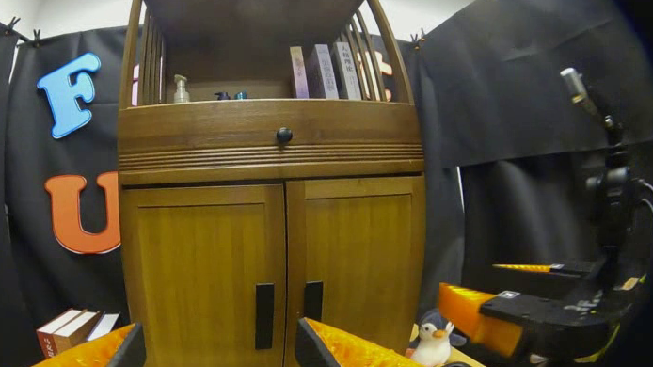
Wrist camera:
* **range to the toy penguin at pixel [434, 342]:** 56.3 cm
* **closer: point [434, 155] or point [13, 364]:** point [13, 364]
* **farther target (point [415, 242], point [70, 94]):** point [70, 94]
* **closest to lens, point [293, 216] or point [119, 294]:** point [293, 216]
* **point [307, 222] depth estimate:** 46.1 cm
